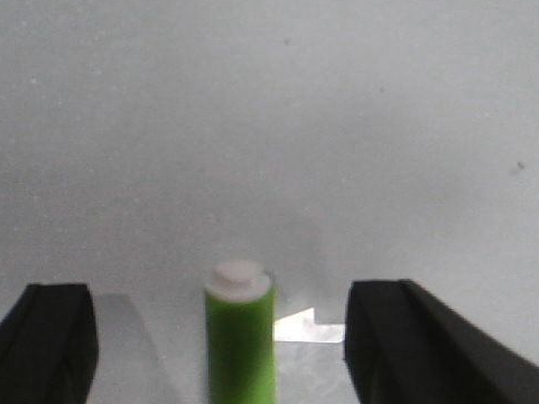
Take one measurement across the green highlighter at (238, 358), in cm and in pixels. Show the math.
Physical size: about 1.6 cm
Opposite edges: (207, 358), (275, 358)
Size in the image = 275 - 207 = 68 px
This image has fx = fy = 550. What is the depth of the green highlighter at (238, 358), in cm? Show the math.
Distance from the camera = focal length * physical size / size in the image = 550 * 1.6 / 68 = 12.9 cm
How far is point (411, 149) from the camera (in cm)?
12.5
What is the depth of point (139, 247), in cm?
12.8
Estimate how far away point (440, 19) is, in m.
0.120
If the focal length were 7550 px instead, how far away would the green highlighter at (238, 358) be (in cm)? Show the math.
Distance from the camera = focal length * physical size / size in the image = 7550 * 1.6 / 68 = 177.6 cm
